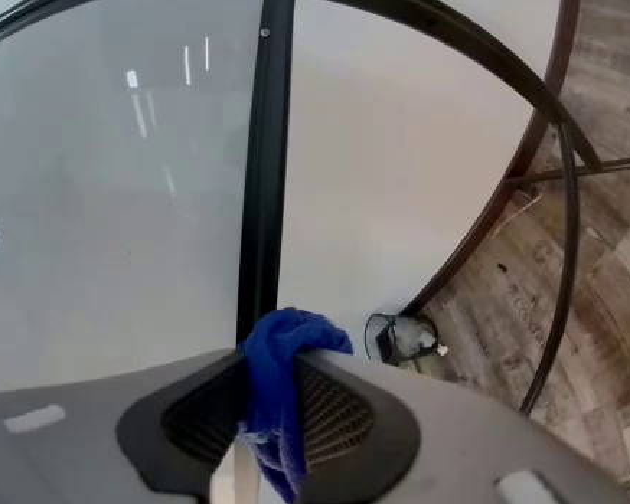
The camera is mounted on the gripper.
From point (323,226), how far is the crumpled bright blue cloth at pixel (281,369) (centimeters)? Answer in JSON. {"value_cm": 49.2}
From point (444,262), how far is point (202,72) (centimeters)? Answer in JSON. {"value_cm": 93.8}
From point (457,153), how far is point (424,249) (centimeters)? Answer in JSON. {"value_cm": 33.7}
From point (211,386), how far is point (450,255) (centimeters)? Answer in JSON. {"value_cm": 91.5}
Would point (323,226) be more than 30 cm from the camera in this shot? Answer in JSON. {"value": true}
